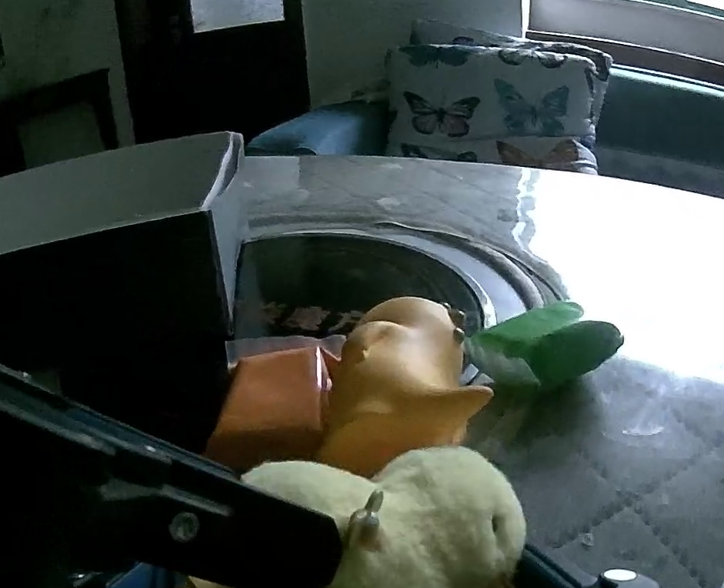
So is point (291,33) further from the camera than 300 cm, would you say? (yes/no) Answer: No.
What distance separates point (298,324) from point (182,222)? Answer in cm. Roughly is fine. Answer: It's about 9 cm.
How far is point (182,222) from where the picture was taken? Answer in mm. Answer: Its depth is about 258 mm.
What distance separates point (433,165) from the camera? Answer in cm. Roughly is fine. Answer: It's 58 cm away.
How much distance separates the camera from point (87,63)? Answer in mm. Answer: Estimated at 2293 mm.
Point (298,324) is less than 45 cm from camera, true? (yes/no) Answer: Yes.
